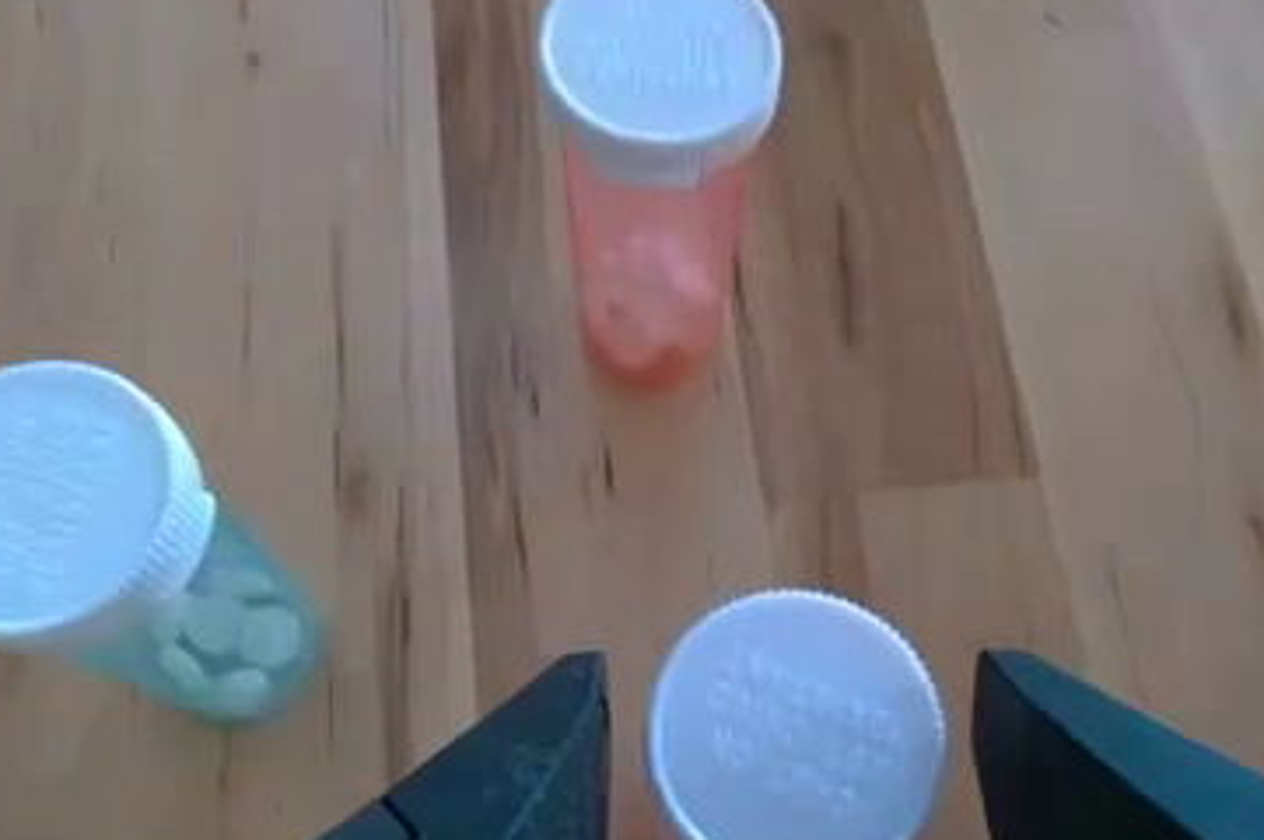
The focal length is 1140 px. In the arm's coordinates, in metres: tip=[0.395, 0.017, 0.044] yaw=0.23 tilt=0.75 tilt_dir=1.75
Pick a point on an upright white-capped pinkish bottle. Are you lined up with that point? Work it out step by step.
Upright white-capped pinkish bottle: pixel (793, 740)
Spot straight below the gripper: (813, 696)
Error right in the picture ≈ -0.004 m
Error up in the picture ≈ -0.006 m
Picture right, in the arm's axes = (cos(yaw), sin(yaw)) = (cos(0.23), sin(0.23)) = (0.974, 0.228)
Picture up, in the arm's axes = (-sin(yaw), cos(yaw)) = (-0.228, 0.974)
Move = error right · picture right + error up · picture up = -0.004 · (0.974, 0.228) + (-0.006) · (-0.228, 0.974) = (-0.003, -0.007) m
Target = tip + move = (0.395, 0.017) + (-0.003, -0.007) = (0.392, 0.010) m
Distance to move = √((-0.003)² + (-0.007)²) = 0.008 m
Lined up (within 0.02 m)? 0.008 < 0.02, so yes
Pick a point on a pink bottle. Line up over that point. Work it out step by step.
Pink bottle: pixel (663, 152)
Spot straight below the gripper: (813, 696)
Error right in the picture ≈ -0.016 m
Error up in the picture ≈ 0.056 m
Picture right, in the arm's axes = (cos(yaw), sin(yaw)) = (cos(0.23), sin(0.23)) = (0.974, 0.228)
Picture up, in the arm's axes = (-sin(yaw), cos(yaw)) = (-0.228, 0.974)
Move = error right · picture right + error up · picture up = -0.016 · (0.974, 0.228) + 0.056 · (-0.228, 0.974) = (-0.028, 0.051) m
Target = tip + move = (0.395, 0.017) + (-0.028, 0.051) = (0.367, 0.068) m
Distance to move = √((-0.028)² + 0.051²) = 0.058 m
Lined up already (within 0.02 m)? 0.058 ≥ 0.02, so no
